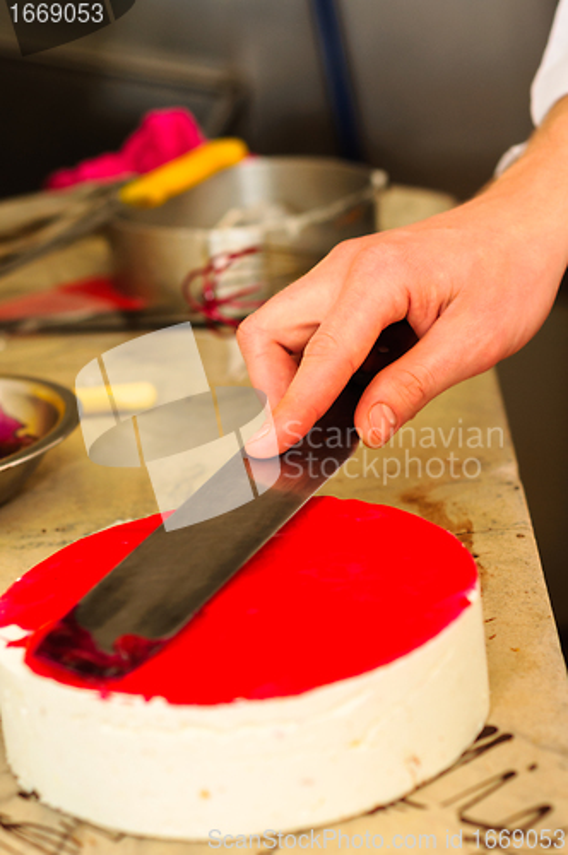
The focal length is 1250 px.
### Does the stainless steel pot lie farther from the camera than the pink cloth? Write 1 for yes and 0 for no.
0

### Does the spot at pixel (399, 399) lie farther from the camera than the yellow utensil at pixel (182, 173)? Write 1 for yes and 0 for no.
0

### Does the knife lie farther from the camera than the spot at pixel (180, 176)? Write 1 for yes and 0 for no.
0

